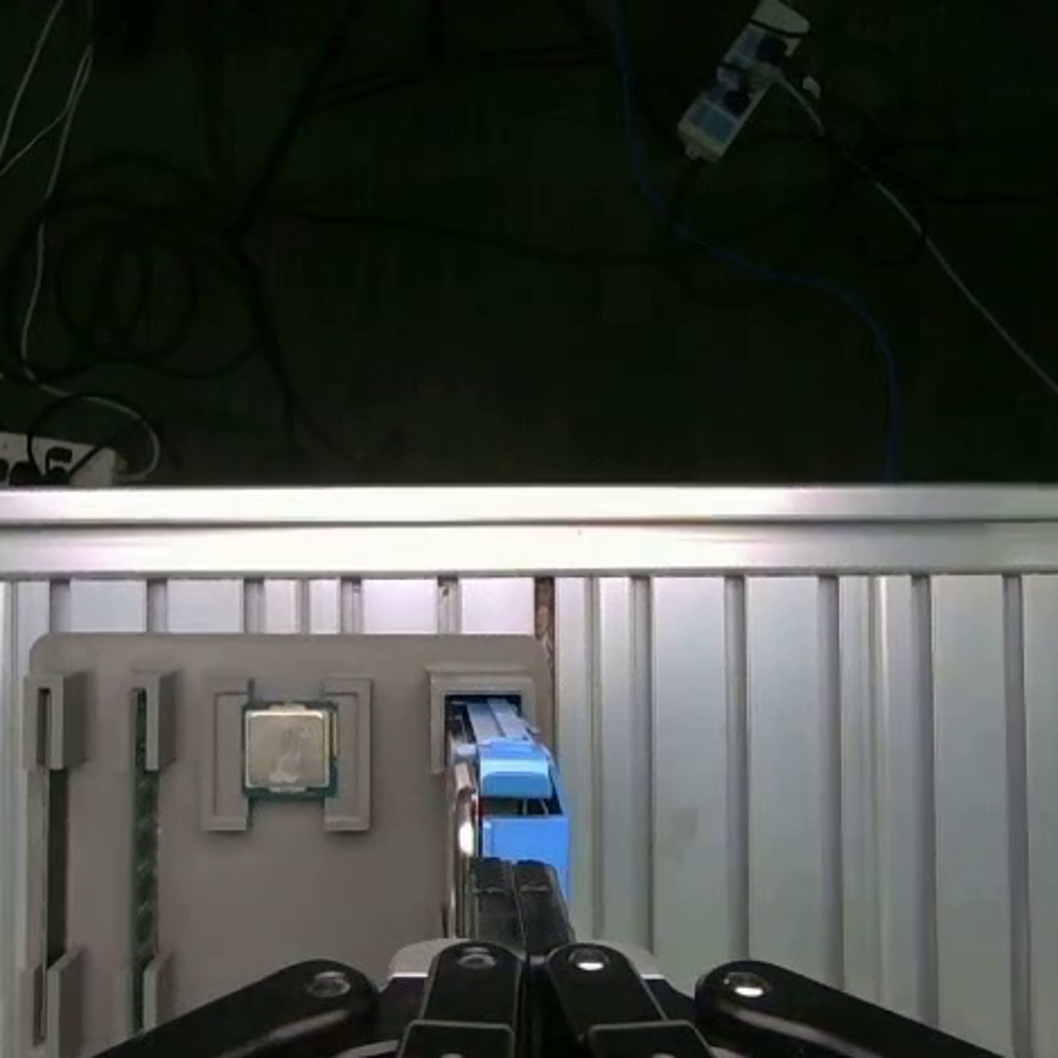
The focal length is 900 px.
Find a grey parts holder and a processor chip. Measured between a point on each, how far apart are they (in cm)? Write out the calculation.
Grey parts holder: pixel (181, 880), depth ≈ 35.3 cm
Processor chip: pixel (287, 734), depth ≈ 34.4 cm
Difference across the image ≈ 7.5 cm
Depth difference = 35.3 - 34.4 = 0.9 cm
Straight-line distance = √(difference across the image² + depth difference²) = √(7.5² + 0.9²) = 7.6 cm
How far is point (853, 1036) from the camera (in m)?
0.10
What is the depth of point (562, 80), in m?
1.22
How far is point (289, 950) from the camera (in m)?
0.35
